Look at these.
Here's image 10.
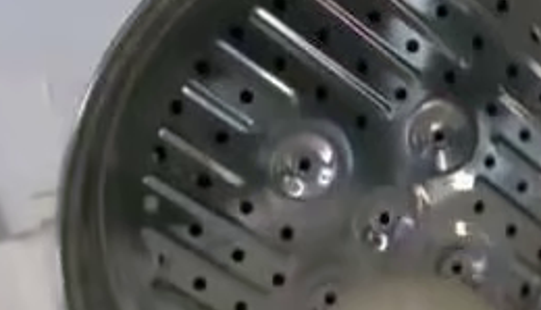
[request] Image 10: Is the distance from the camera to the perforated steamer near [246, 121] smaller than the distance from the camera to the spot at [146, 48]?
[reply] no
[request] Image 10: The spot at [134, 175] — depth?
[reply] From the lens, the spot at [134, 175] is about 329 millimeters away.
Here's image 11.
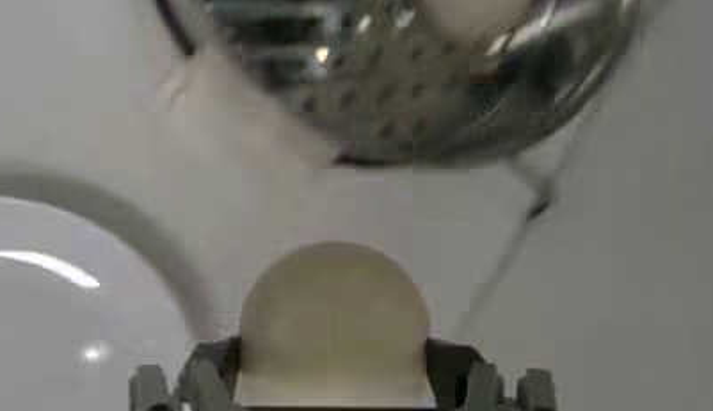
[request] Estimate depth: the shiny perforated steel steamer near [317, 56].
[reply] The distance from the camera to the shiny perforated steel steamer near [317, 56] is 342 millimeters.
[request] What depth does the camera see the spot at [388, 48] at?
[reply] The estimated depth of the spot at [388, 48] from the camera is 362 millimeters.
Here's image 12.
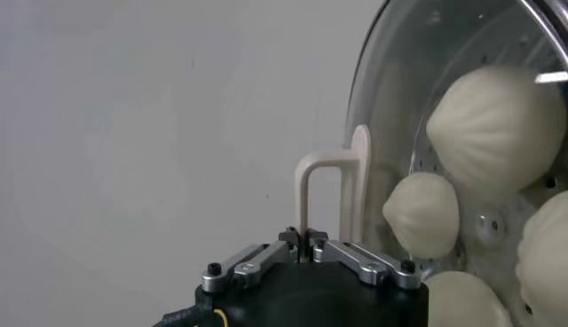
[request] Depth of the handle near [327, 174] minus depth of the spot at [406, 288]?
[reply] The depth gap between the spot at [406, 288] and the farther handle near [327, 174] is 373 millimeters.
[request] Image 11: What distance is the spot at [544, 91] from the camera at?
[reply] The photo places the spot at [544, 91] at a depth of 362 millimeters.
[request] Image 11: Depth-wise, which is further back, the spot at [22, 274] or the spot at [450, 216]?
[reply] Seen from the camera, of the spot at [22, 274] and the spot at [450, 216] the further one is the spot at [450, 216].
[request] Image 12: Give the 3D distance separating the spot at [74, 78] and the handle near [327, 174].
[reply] The straight-line distance between the spot at [74, 78] and the handle near [327, 174] is 476 millimeters.
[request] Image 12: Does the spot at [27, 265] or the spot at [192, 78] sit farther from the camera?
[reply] Given the spot at [27, 265] and the spot at [192, 78], the farther one from the lens is the spot at [27, 265].
